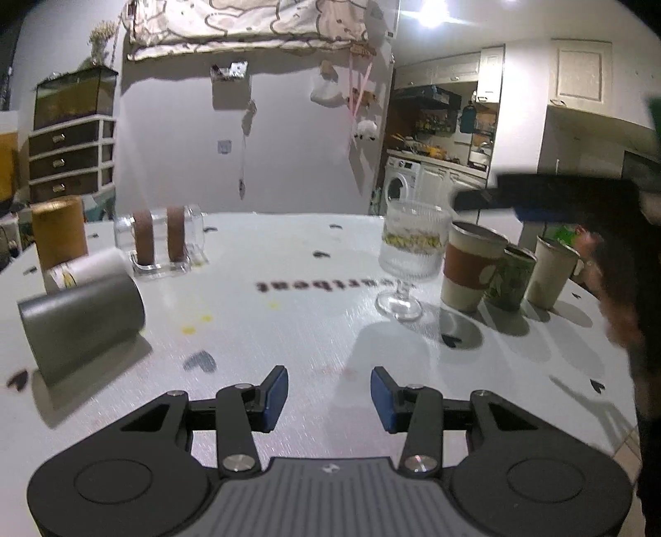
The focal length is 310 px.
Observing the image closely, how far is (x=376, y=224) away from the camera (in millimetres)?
691

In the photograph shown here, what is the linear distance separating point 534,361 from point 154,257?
1.660ft

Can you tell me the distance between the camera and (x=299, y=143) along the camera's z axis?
115.8 centimetres

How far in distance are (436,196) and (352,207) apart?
58.26 inches

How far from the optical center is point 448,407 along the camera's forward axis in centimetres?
9.3

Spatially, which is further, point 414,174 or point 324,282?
point 414,174

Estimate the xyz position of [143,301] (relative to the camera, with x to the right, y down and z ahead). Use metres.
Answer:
(-0.216, 0.003, 0.310)

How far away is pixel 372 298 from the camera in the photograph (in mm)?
381

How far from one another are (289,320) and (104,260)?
218 mm

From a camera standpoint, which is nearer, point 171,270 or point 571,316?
point 171,270

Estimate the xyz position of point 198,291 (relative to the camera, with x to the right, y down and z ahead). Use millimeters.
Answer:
(-157, -9, 346)

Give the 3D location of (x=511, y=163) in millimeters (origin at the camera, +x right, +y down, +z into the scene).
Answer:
(1212, -907, 1649)

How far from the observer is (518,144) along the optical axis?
154.9 centimetres

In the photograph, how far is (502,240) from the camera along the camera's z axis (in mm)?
334

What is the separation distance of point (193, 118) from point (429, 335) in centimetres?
118.7

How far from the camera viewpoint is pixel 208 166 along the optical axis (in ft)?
3.592

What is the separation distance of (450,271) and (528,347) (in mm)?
142

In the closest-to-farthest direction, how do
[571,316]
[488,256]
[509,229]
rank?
1. [488,256]
2. [571,316]
3. [509,229]

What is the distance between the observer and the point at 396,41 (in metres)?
1.979

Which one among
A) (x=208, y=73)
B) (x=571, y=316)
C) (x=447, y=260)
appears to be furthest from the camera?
(x=208, y=73)

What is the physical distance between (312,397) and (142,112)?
127.5 centimetres

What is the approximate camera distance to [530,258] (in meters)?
0.393

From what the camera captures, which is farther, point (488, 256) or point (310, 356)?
point (488, 256)
